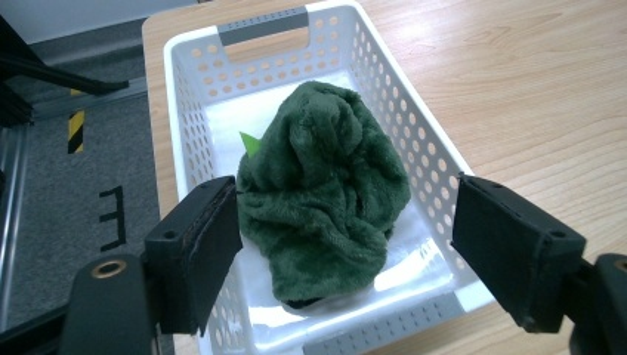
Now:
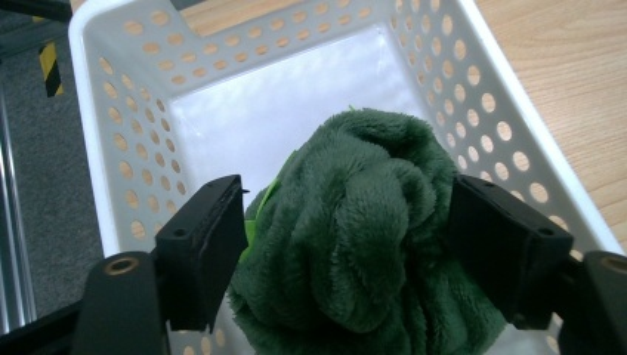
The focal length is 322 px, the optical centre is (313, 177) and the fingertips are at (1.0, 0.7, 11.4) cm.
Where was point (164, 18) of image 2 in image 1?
[215, 49]
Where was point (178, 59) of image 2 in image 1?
[215, 78]
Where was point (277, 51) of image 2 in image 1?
[277, 81]
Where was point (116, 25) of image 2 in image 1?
[187, 50]
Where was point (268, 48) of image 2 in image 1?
[272, 78]
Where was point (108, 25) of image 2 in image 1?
[184, 50]
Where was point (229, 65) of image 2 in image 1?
[246, 87]
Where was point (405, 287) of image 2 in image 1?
[346, 181]
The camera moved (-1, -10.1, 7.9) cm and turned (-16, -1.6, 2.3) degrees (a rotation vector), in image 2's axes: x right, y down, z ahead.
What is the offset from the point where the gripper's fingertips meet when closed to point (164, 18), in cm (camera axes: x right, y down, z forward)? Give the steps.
Same point in image 1: (215, 49)
Lens distortion: small
Without the rotation = (215, 49) rotated by (16, 1.6, -2.3) degrees = (201, -65)
Shift in y = -65 - 18 = -83 px
Pixels from centre = -65 - 177 = -242 px
Depth = (focal length × move down - pixels from centre × move ahead) / shift = (322 × (-10.1) - (-242) × 7.9) / (-83) = (-3252.2 - (-1911.8)) / (-83) = -1340.4 / (-83) = 16.1 cm
Right of the camera = (x - centre x) × depth / focal length = (164 - 313) × 16.1 / 322 = -7.5 cm
Down from the camera = (y - centre y) × depth / focal length = (18 - 177) × 16.1 / 322 = -8.0 cm
From the fingertips = (right, down, depth) - fingertips = (-7.5, -8.0, 16.1) - (1.0, 0.7, 11.4) = (-8.5, -8.7, 4.7) cm
Would the fingertips close on that exact spot? no
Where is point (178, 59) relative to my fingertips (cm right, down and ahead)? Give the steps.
Same point in image 1: (215, 78)
Lens distortion: small
Without the rotation = (215, 78) rotated by (16, 1.6, -2.3) degrees = (206, -27)
Shift in y = -27 - 59 = -86 px
Pixels from centre = -27 - 177 = -204 px
Depth = (focal length × move down - pixels from centre × move ahead) / shift = (322 × (-10.1) - (-204) × 7.9) / (-86) = (-3252.2 - (-1611.6)) / (-86) = -1640.6 / (-86) = 19.1 cm
Right of the camera = (x - centre x) × depth / focal length = (178 - 313) × 19.1 / 322 = -8.0 cm
Down from the camera = (y - centre y) × depth / focal length = (59 - 177) × 19.1 / 322 = -7.0 cm
From the fingertips = (right, down, depth) - fingertips = (-8.0, -7.0, 19.1) - (1.0, 0.7, 11.4) = (-9.0, -7.7, 7.7) cm
Would the fingertips close on that exact spot? no
